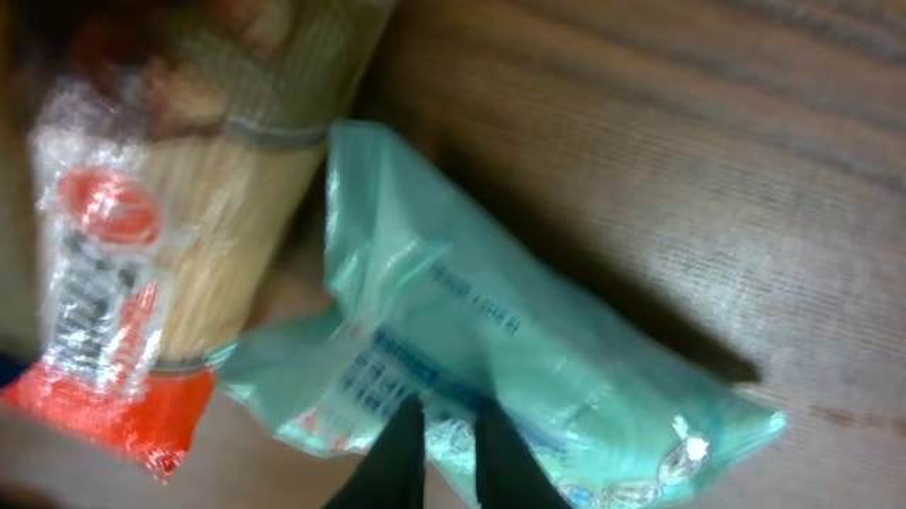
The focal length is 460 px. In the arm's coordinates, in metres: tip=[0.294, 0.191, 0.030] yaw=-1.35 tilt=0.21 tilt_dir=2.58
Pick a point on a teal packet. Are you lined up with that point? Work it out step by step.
Teal packet: pixel (494, 325)
Going straight down, the gripper lands at: (449, 412)
Gap right in the image ~ 0.008 m
Gap up in the image ~ 0.017 m
Image right, in the arm's axes = (cos(yaw), sin(yaw)) = (cos(-1.35), sin(-1.35)) = (0.219, -0.976)
Image up, in the arm's axes = (-sin(yaw), cos(yaw)) = (0.976, 0.219)
Move = gap right * image right + gap up * image up = 0.008 * (0.219, -0.976) + 0.017 * (0.976, 0.219) = (0.018, -0.004) m
Goal = tip + move = (0.294, 0.191) + (0.018, -0.004) = (0.312, 0.187) m
Length of the move = sqrt(0.018**2 + (-0.004)**2) = 0.018 m
Lined up (within 0.02 m)? 0.018 < 0.02, so yes
